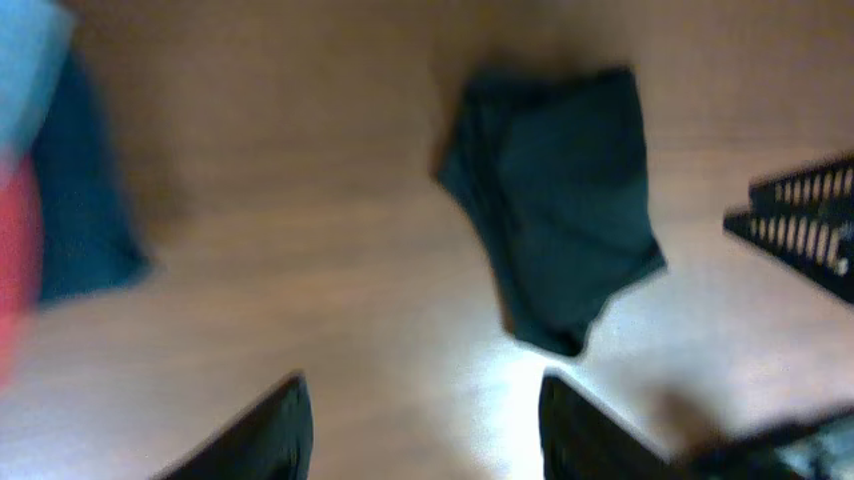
Input: The orange-red garment located at 28,240, left of the hand or right of it?
Output: left
Input: What is the separation between the fingertips and the navy garment located at 543,168?
Output: around 0.263 m
Input: Along the tool's pointing axis, how far past the tip is the orange-red garment located at 28,240?
Output: around 0.122 m
